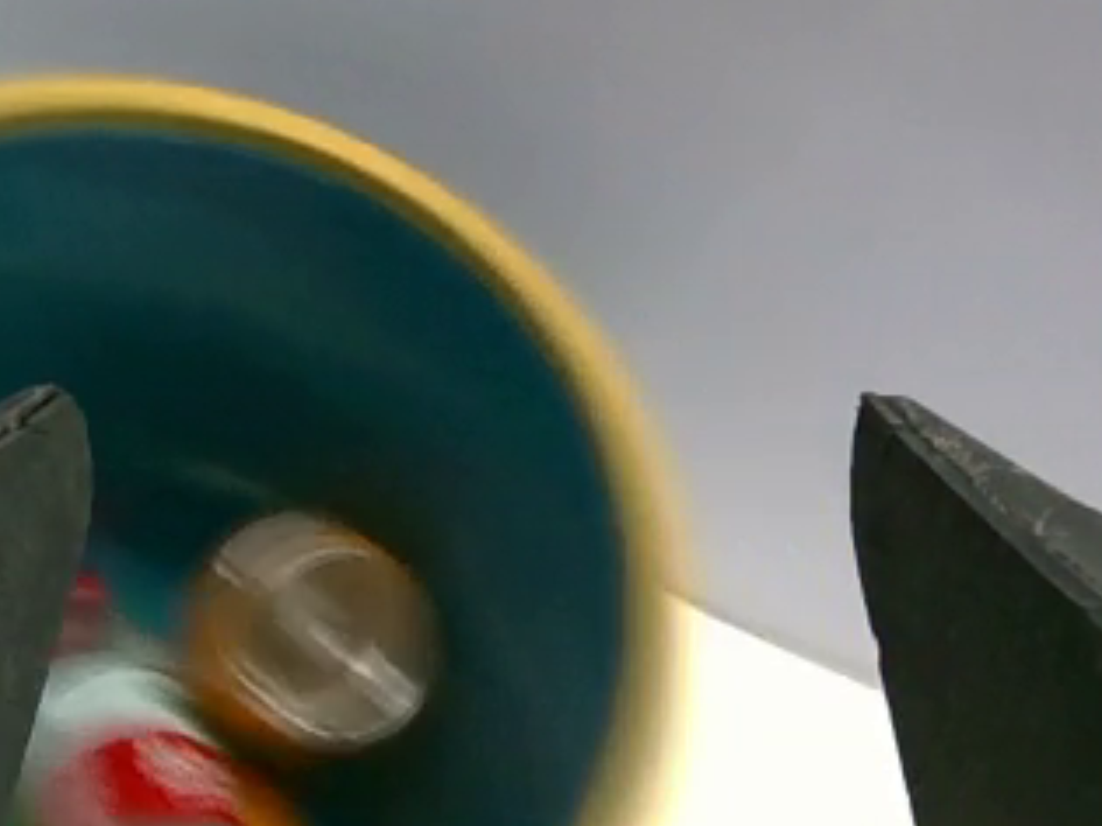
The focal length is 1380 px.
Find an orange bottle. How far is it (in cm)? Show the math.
Pixel: (313, 631)
Edges: (198, 577), (420, 704)
Size in pixels = √((420 − 198)² + (704 − 577)²) = 256 px
Real size ≈ 8.0 cm
Distance = focal length × real size / size in pixels = 1380 × 8.0 / 256 = 43.1 cm
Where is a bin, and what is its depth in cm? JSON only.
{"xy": [470, 362], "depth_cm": 37.1}
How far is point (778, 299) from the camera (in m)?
0.483
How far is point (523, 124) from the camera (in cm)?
45.5
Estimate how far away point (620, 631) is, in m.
0.320
